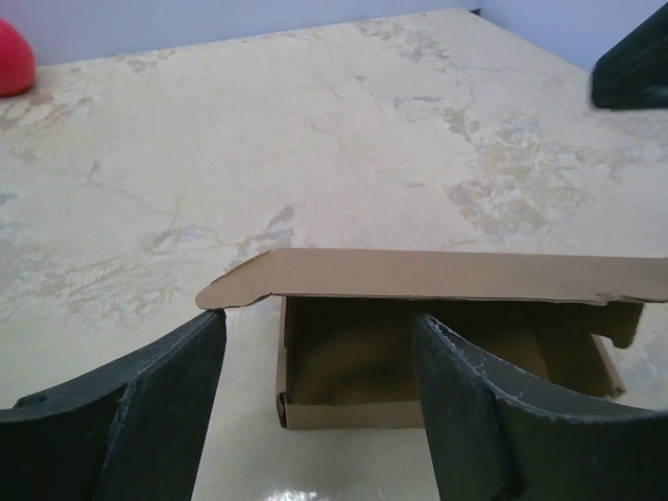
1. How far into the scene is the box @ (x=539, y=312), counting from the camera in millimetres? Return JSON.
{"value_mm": 282}
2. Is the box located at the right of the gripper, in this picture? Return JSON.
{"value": true}
